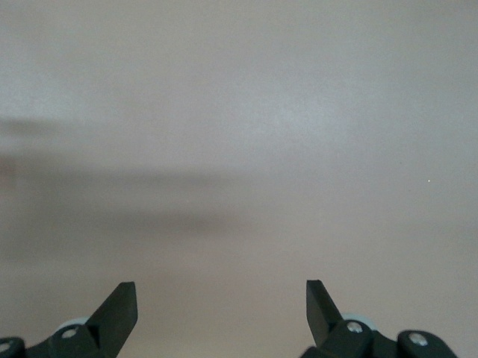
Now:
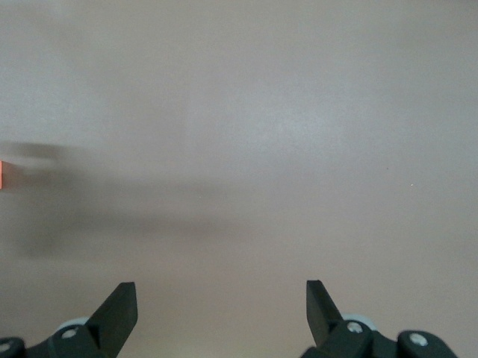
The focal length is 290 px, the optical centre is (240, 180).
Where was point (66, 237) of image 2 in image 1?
[40, 250]
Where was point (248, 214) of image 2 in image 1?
[242, 219]
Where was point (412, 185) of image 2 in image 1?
[429, 181]
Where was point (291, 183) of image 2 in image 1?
[291, 182]
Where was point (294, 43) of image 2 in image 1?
[290, 20]
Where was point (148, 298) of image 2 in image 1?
hidden
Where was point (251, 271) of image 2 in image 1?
[248, 282]
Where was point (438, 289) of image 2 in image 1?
[459, 297]
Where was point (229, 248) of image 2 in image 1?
[222, 257]
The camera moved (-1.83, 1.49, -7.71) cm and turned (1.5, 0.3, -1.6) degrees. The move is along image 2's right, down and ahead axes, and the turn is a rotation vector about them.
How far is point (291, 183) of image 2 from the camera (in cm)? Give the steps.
Match in image 1: (291, 182)
Lens distortion: small
With the camera's turn undone = (291, 182) rotated by (-1.5, -0.3, 1.6) degrees = (289, 191)
Shift in y = 191 − 183 = 8 px, too small to triangulate
Depth ≈ 63.0 cm
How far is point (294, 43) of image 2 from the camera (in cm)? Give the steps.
Match in image 1: (290, 20)
Lens distortion: small
With the camera's turn undone = (290, 20) rotated by (-1.5, -0.3, 1.6) degrees = (292, 31)
Shift in y = 31 − 43 = -12 px
Pixels from centre = 31 − 180 = -149 px
Depth = (focal length × move down − pixels from centre × move ahead) ÷ shift = (290 × 1.49 − (-149) × (-7.71)) ÷ (-12) = (432.1 − 1148.79) ÷ (-12) = -716.69 ÷ (-12) = 59.7 cm
